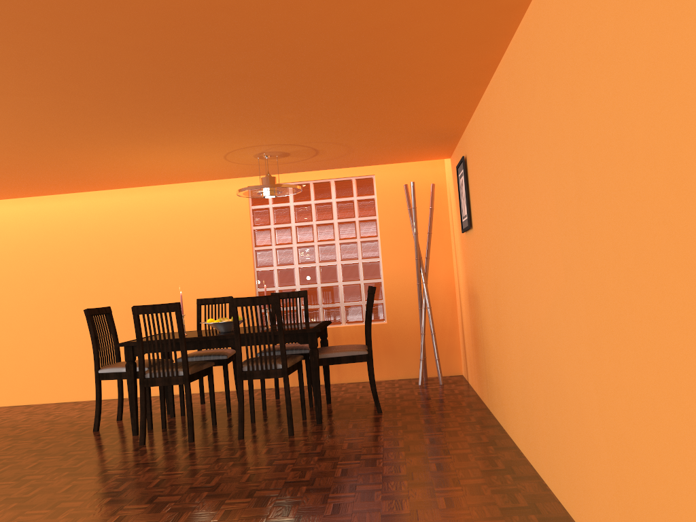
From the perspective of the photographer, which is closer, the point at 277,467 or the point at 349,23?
the point at 349,23

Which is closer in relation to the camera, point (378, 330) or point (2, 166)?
point (2, 166)

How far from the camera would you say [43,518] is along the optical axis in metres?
2.39

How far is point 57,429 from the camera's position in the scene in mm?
4067

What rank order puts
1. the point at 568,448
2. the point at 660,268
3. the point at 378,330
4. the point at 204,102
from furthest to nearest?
the point at 378,330 > the point at 204,102 > the point at 568,448 > the point at 660,268

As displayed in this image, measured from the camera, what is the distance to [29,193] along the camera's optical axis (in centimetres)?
465

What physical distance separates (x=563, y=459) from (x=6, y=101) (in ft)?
8.56

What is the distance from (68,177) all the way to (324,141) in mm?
1868

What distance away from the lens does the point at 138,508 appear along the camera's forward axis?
95.6 inches

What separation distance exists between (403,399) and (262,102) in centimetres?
228

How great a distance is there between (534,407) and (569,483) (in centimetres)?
45

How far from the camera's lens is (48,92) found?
248 centimetres

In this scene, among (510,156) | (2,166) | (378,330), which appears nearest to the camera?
(510,156)

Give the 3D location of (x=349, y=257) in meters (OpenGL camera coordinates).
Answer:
(0.01, 0.03, -5.07)

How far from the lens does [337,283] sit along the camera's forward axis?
5.06 m

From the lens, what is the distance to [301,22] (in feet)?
6.59

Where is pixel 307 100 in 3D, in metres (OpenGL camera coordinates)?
(-0.19, 0.76, -2.86)

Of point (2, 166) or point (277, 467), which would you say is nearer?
point (277, 467)

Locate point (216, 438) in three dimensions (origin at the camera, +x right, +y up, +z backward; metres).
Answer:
(-0.76, -1.02, -3.49)

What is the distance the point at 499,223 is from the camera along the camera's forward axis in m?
2.84

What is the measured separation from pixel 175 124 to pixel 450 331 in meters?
2.87

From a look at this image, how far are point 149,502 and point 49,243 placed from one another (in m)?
3.46

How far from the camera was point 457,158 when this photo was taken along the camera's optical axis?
13.8 ft
